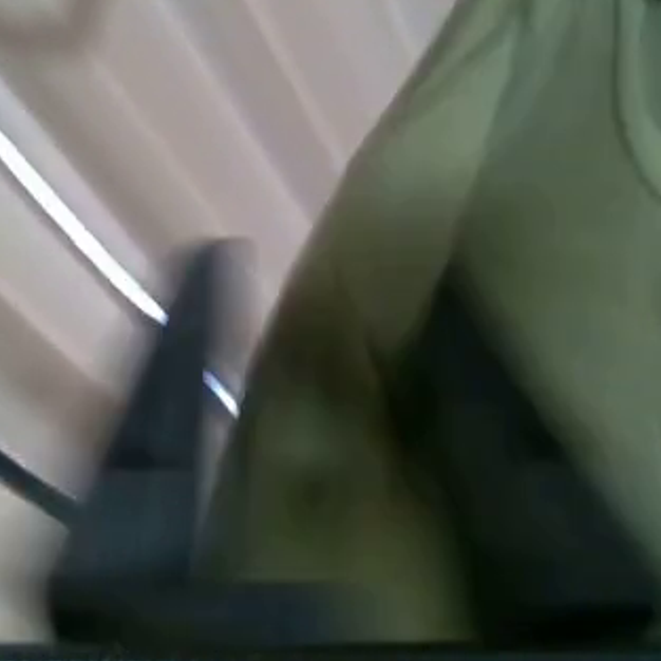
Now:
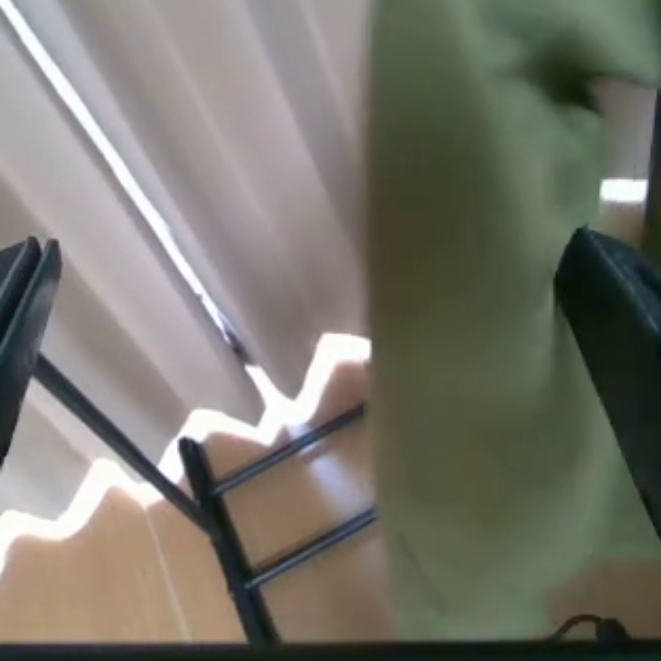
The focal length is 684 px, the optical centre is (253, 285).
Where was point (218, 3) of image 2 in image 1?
[251, 181]
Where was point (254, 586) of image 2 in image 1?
out of view
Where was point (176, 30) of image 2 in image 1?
[214, 210]
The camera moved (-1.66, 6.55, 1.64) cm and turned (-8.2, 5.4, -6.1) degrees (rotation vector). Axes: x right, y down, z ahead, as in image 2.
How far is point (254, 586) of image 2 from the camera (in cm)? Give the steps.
Match in image 1: out of view, so can't triangulate
Depth ≈ 95.3 cm
